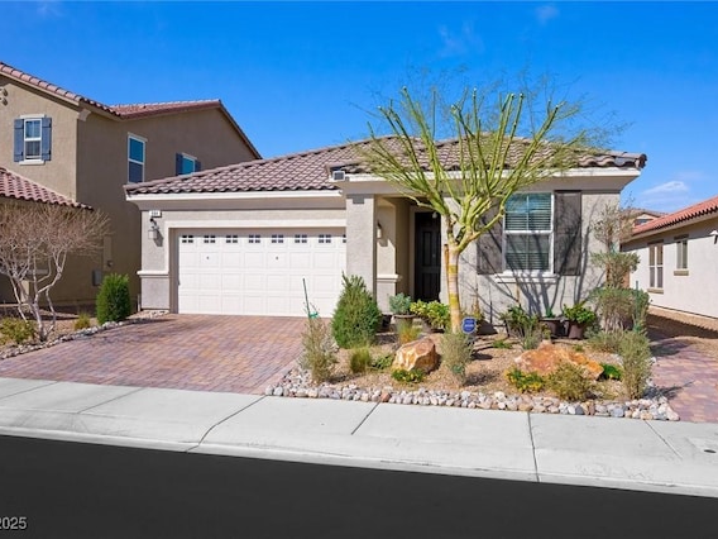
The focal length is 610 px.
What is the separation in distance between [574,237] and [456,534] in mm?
9173

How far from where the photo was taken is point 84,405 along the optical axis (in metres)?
7.81

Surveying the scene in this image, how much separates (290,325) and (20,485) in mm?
9020

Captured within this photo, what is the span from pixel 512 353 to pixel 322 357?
11.6ft

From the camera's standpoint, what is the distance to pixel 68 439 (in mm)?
6730

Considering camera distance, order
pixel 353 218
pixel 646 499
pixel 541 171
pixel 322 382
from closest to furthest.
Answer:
pixel 646 499
pixel 322 382
pixel 541 171
pixel 353 218

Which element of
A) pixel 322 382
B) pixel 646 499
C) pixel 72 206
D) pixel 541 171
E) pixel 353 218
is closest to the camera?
pixel 646 499

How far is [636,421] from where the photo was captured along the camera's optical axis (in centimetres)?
717

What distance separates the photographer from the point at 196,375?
963 cm

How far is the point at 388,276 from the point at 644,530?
1022cm

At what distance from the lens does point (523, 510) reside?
477cm

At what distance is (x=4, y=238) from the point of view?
12180mm

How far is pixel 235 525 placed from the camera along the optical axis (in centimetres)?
442

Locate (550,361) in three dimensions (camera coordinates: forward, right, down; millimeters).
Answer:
(8674, 2736, 1309)

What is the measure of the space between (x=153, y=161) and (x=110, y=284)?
8.22 meters

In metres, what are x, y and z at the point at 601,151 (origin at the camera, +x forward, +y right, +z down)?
(11.36, 4.53, -2.21)

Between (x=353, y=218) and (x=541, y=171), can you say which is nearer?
(x=541, y=171)

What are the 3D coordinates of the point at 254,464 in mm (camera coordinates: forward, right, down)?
(5881, -1008, 1889)

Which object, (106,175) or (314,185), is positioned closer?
(314,185)

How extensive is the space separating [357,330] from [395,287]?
12.0ft

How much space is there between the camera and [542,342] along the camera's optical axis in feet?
31.7

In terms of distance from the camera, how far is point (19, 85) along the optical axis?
62.3 feet

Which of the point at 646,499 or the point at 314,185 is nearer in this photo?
the point at 646,499
